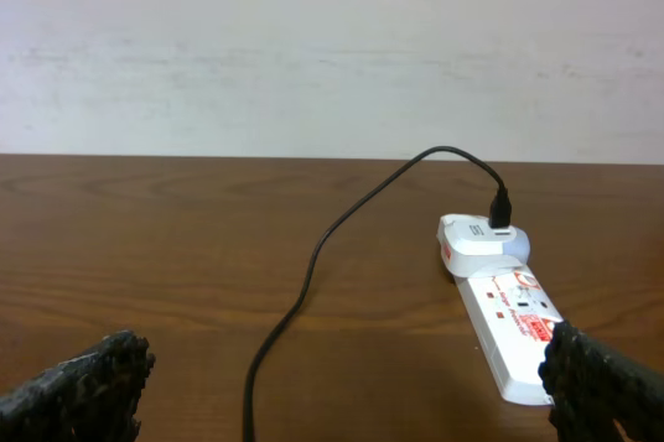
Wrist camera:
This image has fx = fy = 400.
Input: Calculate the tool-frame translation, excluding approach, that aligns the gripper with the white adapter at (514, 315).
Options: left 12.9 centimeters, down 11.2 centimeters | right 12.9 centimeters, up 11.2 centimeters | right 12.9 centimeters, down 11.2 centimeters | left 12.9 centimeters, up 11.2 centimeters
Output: right 12.9 centimeters, down 11.2 centimeters
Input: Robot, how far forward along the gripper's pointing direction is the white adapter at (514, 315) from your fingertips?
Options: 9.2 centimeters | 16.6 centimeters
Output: 16.6 centimeters
